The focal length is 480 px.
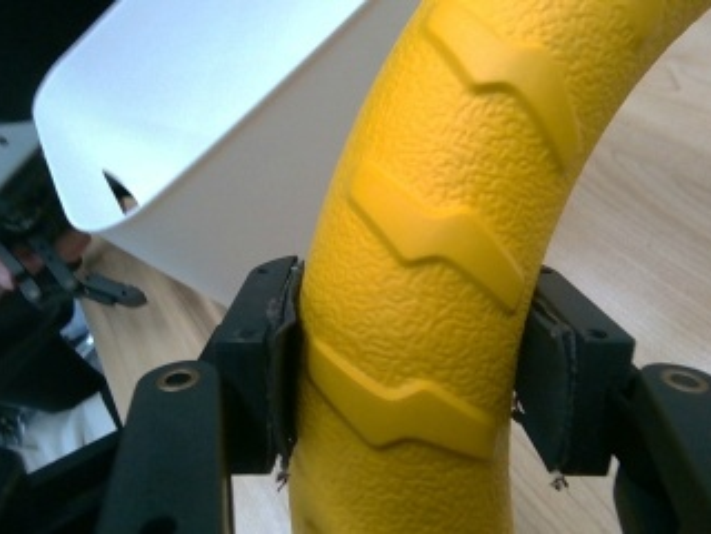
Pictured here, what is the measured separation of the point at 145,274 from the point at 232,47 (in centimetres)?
19.8

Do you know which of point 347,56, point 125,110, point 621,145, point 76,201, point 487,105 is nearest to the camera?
point 487,105

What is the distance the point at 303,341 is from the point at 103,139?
0.296 metres

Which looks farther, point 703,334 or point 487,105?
point 703,334

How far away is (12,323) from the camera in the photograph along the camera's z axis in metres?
0.473

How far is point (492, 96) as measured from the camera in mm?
60

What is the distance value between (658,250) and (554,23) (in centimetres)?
21.0

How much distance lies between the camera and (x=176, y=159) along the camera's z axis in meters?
0.344

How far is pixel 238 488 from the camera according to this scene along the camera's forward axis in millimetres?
274

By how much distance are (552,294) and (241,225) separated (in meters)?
0.156

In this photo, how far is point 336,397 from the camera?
0.222 ft

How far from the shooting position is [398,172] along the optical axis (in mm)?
64

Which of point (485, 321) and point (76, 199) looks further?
point (76, 199)

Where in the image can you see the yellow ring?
(423, 277)

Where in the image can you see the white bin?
[212, 123]

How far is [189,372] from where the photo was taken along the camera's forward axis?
0.069 meters

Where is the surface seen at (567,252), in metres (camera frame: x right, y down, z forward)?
(0.111, -0.008, 0.250)

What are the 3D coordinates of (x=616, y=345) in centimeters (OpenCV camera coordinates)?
(3.5, 1.1, 6.5)

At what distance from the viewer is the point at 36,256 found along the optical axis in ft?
1.119
